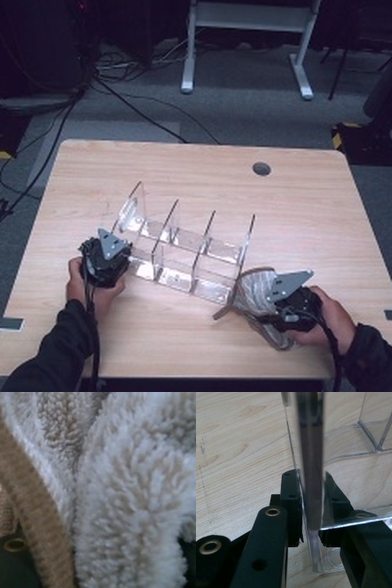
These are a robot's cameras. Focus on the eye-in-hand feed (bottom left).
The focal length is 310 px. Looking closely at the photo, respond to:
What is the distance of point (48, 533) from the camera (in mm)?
69

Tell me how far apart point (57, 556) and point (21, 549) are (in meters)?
0.010

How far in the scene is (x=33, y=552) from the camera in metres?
0.068

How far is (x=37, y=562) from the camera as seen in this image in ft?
0.221

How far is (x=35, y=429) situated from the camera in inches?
2.95

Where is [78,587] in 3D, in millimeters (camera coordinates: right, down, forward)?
(-5, 22, 69)

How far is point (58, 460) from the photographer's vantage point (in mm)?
77

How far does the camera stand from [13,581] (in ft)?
0.203

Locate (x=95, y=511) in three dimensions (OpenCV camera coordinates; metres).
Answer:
(-0.001, 0.004, 0.066)

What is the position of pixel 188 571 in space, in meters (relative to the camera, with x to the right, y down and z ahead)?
(0.019, 0.017, 0.068)

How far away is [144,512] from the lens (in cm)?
6.3

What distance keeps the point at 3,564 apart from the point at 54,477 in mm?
23

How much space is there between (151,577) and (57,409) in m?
0.045

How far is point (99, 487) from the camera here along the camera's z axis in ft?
0.216

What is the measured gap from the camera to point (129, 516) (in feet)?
0.208

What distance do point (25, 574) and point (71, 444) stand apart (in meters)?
0.034

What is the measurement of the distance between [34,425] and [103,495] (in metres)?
0.026
